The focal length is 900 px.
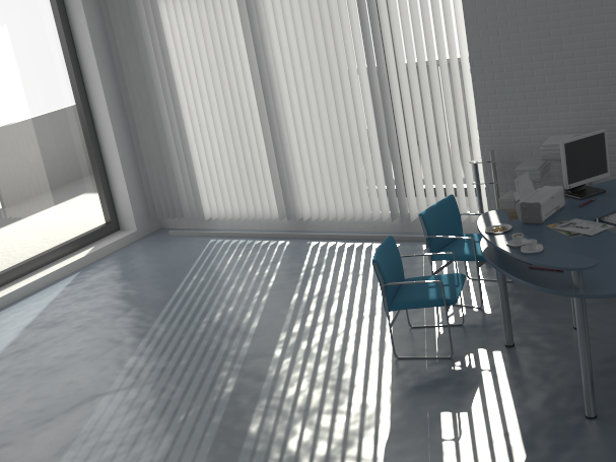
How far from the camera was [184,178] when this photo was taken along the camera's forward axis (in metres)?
9.76

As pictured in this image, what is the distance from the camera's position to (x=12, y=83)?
9.09 metres

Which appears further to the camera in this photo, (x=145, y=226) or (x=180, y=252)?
(x=145, y=226)

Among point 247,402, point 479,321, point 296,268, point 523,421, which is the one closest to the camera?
point 523,421

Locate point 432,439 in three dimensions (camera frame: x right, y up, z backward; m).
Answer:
(0.69, -1.15, -5.00)

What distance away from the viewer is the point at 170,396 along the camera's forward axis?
20.0 ft

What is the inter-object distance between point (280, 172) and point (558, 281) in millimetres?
4564

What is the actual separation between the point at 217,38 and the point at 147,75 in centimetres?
104

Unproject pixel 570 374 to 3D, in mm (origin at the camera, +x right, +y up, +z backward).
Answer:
(1571, -856, -5428)

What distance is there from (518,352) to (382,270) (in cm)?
101

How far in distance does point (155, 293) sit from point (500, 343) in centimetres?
348

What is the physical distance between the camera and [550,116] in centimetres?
728

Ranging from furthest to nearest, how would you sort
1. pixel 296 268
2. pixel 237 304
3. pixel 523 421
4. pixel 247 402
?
pixel 296 268
pixel 237 304
pixel 247 402
pixel 523 421

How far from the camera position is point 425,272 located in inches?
295

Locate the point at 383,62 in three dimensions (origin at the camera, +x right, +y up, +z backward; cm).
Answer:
(67, 151, -808)

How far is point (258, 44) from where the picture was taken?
8.69 meters

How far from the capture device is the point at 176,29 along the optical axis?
30.1ft

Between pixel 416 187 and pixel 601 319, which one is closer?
pixel 601 319

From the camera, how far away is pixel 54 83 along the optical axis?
9523 mm

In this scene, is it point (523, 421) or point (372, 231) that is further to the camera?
point (372, 231)

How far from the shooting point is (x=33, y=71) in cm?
931

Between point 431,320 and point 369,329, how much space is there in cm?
45

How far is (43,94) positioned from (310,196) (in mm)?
3050
